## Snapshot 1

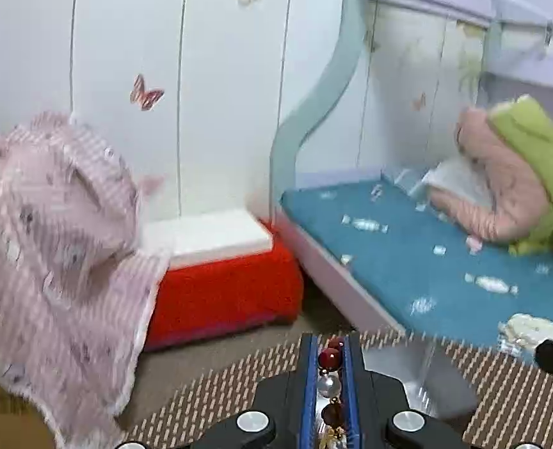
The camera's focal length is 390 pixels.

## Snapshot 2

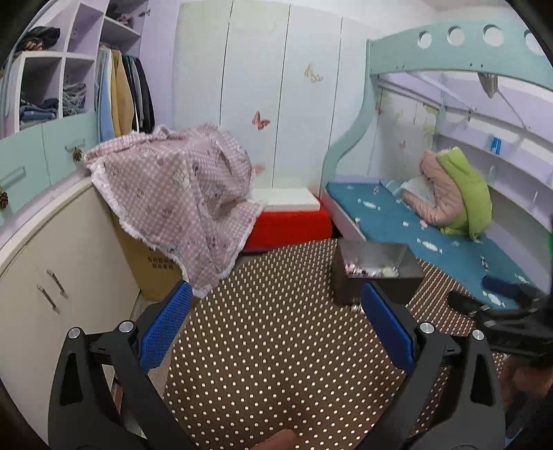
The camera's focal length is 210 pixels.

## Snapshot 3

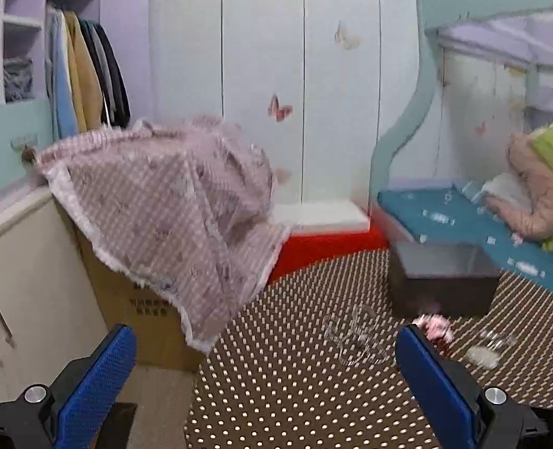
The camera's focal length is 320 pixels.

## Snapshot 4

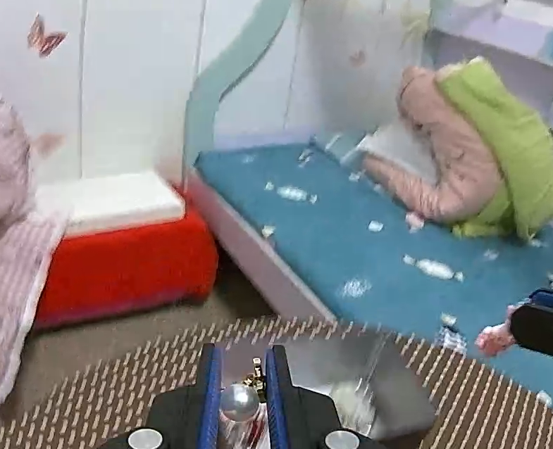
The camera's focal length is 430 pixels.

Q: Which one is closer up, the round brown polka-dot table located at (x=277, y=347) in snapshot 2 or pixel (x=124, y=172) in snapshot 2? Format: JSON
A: {"result": "round brown polka-dot table located at (x=277, y=347) in snapshot 2"}
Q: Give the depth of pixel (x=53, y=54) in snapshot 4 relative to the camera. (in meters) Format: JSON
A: {"result_m": 1.13}
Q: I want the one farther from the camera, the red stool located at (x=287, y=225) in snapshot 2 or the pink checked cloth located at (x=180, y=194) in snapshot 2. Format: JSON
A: {"result": "red stool"}
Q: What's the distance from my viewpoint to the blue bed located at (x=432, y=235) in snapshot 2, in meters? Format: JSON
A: {"result_m": 1.04}
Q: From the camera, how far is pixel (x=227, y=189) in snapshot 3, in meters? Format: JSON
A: {"result_m": 1.05}
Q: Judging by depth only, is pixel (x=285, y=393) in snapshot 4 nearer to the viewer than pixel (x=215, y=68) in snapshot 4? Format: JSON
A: {"result": true}
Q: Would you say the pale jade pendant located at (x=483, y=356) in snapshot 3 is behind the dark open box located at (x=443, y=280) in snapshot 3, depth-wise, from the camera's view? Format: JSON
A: {"result": false}
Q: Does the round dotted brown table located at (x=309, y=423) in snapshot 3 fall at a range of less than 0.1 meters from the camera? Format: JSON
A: {"result": false}
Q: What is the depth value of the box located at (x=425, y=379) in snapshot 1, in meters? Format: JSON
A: {"result_m": 0.30}
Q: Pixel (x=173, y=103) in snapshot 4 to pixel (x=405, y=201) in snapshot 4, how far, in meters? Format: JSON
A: {"result_m": 0.86}
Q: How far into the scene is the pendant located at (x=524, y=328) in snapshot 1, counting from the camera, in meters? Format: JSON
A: {"result_m": 0.17}
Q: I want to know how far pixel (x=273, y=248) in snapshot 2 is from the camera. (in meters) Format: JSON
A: {"result_m": 1.43}
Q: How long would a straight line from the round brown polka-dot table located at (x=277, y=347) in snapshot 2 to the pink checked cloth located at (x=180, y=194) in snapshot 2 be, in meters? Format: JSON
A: {"result_m": 0.65}
